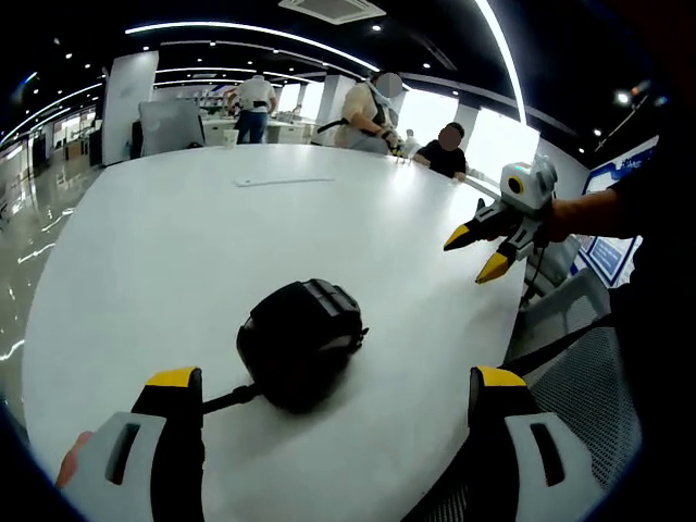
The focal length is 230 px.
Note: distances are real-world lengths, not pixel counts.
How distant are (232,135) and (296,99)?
6.580m

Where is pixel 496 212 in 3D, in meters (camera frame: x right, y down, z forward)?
(0.221, -0.075, 0.273)

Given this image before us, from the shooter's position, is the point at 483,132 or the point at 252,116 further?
the point at 483,132

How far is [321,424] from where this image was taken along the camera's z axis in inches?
5.90

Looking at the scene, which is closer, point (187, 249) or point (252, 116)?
point (187, 249)

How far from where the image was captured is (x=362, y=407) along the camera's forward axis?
0.170 m

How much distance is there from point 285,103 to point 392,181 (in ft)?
22.490

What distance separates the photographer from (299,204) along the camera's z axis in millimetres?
467

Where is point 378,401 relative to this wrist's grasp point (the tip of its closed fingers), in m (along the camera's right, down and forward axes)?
(0.028, 0.064, 0.061)

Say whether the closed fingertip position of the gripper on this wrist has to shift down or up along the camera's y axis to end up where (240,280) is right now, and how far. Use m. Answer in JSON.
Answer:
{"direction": "up", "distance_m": 0.040}

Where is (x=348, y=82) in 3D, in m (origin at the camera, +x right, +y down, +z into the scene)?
(0.140, -4.876, 4.743)

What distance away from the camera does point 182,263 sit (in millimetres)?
247

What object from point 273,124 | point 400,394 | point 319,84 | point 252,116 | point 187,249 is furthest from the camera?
point 319,84

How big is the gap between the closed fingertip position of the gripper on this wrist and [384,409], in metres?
0.095

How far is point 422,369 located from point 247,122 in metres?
2.870

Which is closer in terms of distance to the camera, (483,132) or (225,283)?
(225,283)

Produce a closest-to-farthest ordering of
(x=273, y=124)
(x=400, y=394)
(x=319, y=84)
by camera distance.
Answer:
(x=400, y=394), (x=273, y=124), (x=319, y=84)

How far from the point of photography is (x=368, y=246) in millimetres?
390

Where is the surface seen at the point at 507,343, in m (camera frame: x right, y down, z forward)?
(0.241, 0.116, 0.261)

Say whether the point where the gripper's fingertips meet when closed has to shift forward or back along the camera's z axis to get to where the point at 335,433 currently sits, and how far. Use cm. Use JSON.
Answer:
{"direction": "forward", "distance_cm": 3.1}

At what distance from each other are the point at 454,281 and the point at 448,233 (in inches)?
9.10

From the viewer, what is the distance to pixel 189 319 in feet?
0.627

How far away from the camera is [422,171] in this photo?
146.3 cm

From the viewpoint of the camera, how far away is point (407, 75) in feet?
13.177

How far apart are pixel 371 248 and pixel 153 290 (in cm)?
33.2

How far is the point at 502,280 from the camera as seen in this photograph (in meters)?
0.422

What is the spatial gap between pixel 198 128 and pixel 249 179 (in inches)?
34.41
